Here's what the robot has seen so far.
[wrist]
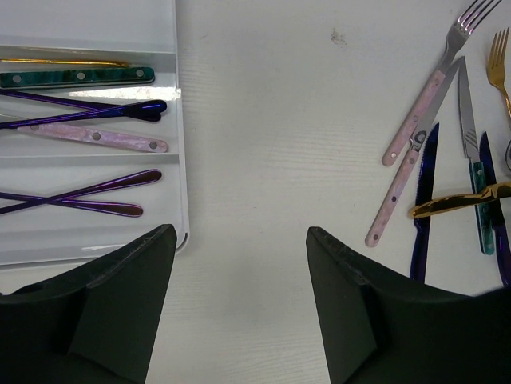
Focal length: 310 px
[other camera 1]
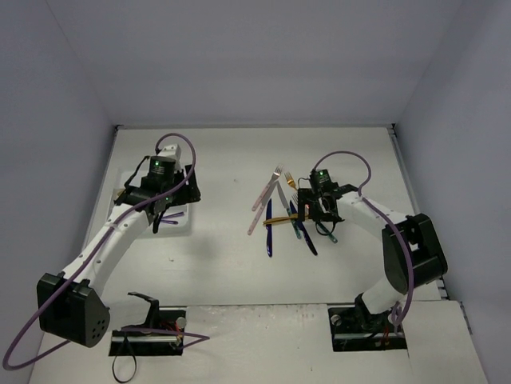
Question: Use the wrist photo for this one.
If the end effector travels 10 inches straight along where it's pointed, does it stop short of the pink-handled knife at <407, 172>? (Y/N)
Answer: N.

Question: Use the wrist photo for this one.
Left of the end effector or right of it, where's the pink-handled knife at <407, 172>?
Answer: right

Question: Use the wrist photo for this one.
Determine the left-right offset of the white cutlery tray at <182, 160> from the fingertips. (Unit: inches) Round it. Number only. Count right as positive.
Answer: -2

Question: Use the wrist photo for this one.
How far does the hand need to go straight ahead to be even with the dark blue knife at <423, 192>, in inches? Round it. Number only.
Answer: 6

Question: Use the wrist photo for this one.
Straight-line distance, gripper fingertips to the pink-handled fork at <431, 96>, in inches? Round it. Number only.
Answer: 12

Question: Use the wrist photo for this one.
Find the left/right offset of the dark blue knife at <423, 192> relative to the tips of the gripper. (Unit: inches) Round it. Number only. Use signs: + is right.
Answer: 8

